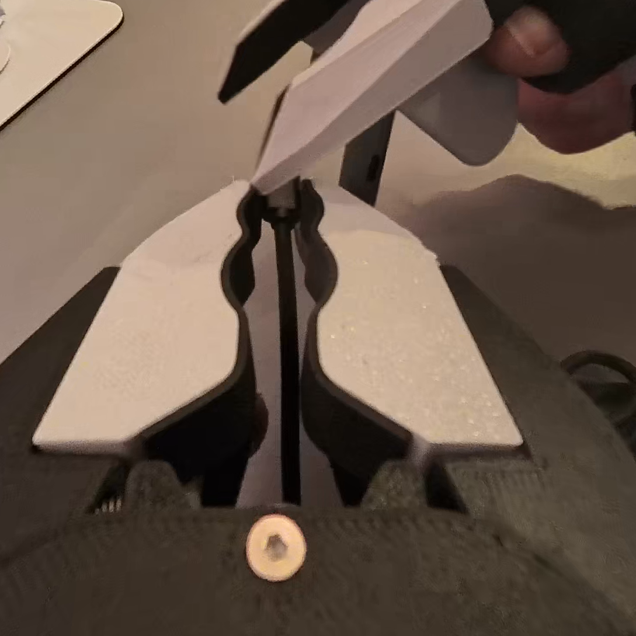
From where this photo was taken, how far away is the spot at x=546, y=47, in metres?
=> Its depth is about 0.107 metres.
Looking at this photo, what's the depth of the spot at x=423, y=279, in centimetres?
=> Estimated at 9.2 centimetres.
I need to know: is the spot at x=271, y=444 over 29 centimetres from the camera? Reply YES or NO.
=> NO
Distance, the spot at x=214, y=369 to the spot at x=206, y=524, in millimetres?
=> It's about 24 millimetres.
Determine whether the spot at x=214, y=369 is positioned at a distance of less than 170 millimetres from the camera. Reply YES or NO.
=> YES
